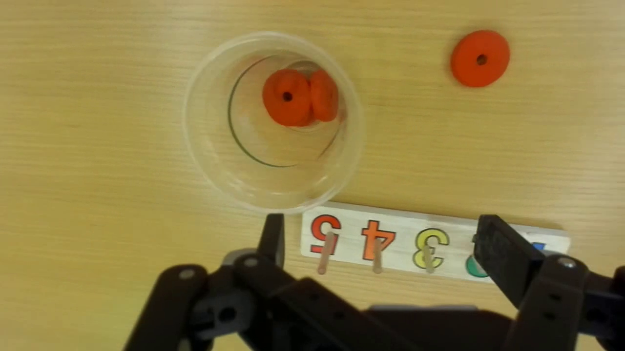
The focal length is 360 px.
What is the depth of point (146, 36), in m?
0.277
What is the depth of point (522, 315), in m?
0.085
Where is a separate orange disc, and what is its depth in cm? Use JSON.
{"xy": [469, 67], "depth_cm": 24.5}
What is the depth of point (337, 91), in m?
0.253
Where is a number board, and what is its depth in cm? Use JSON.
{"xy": [403, 244], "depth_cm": 31.0}
